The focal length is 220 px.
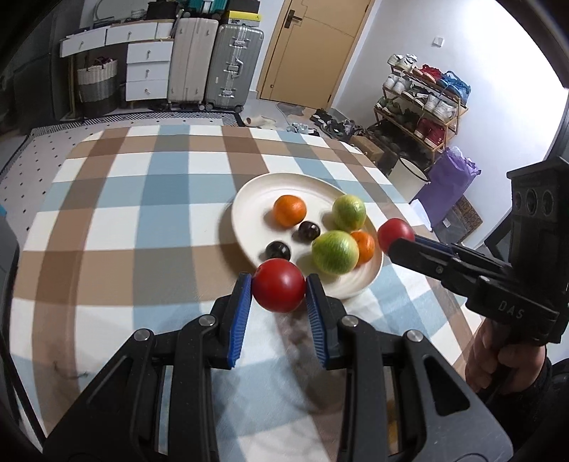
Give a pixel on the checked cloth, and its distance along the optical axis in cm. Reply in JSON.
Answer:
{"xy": [142, 199], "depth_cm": 23.7}

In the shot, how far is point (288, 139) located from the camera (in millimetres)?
466

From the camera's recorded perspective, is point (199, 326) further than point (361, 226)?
No

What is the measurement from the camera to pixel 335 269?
21.5cm

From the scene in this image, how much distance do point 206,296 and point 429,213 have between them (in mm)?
1493

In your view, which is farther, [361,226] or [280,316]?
[361,226]

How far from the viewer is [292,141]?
18.31 inches

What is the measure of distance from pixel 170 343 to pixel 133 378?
0.025 meters

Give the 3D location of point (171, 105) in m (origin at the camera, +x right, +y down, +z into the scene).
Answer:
(-0.829, -0.914, 1.374)

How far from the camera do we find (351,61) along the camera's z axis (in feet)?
6.223

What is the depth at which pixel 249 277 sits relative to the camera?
0.118 metres

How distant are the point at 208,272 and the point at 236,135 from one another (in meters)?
0.307

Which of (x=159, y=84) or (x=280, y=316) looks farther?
(x=159, y=84)

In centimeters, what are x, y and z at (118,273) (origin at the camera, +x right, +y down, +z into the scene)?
(-15.7, 5.0, 16.9)

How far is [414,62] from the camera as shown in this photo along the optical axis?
107.5 cm

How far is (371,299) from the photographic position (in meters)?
0.237

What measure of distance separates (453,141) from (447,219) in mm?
581

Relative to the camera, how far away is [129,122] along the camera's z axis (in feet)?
3.759
